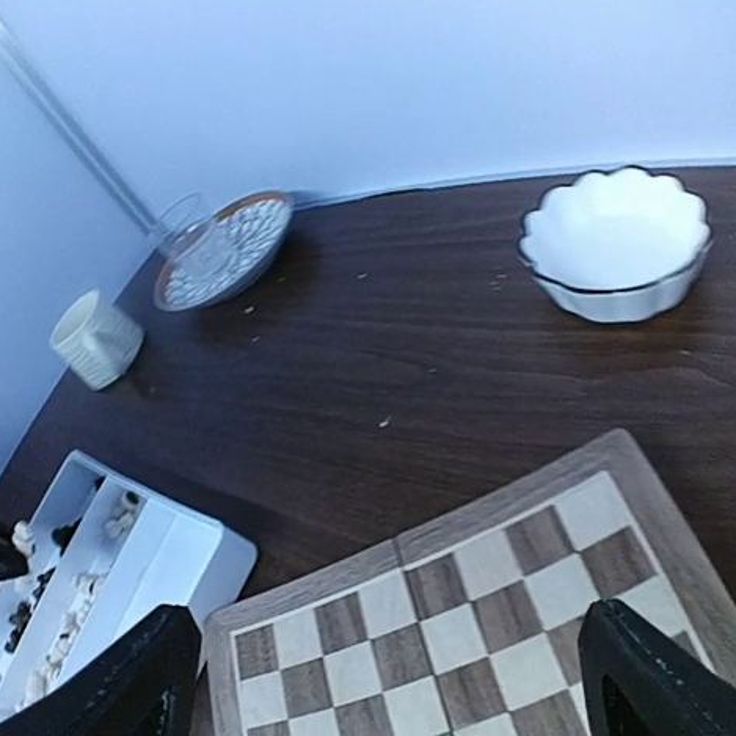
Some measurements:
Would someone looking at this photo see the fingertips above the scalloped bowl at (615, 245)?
No.
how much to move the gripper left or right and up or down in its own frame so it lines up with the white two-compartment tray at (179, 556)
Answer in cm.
It's 16.1 cm left and 20.9 cm down in the gripper's frame.
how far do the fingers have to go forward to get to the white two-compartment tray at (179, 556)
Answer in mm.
220 mm in the pointing direction.
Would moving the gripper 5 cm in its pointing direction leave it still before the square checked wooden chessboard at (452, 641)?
yes
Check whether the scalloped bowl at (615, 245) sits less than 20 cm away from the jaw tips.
no
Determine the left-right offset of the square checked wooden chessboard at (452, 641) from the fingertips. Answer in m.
Best guess: 0.033 m right.
